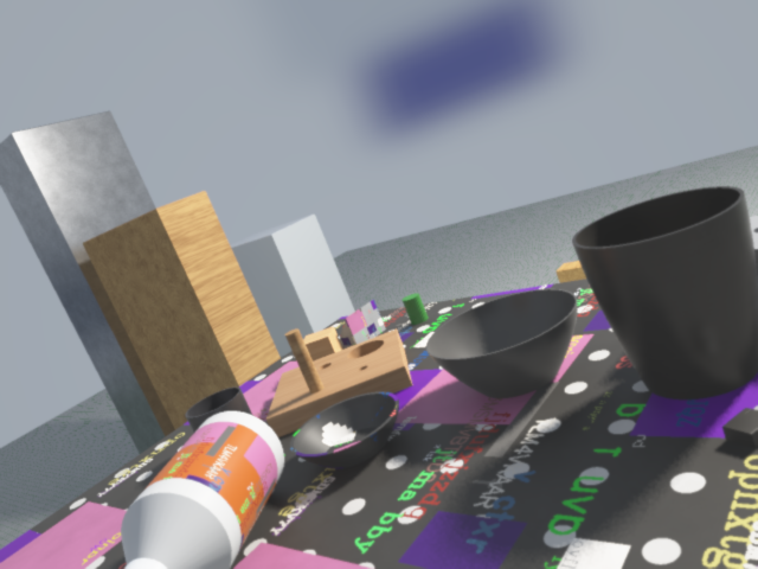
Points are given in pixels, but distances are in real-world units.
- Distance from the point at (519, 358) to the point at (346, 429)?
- 0.16 meters.
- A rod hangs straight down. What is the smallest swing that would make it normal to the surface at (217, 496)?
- 62°.
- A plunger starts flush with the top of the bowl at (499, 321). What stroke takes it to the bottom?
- 0.04 meters.
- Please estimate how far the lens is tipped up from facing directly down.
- 78°.
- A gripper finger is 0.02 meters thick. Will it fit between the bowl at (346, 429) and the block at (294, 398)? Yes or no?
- Yes.
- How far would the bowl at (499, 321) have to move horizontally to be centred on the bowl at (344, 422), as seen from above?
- 0.14 meters.
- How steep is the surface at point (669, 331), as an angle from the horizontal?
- 81°.
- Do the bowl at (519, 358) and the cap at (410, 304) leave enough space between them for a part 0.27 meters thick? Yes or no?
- No.
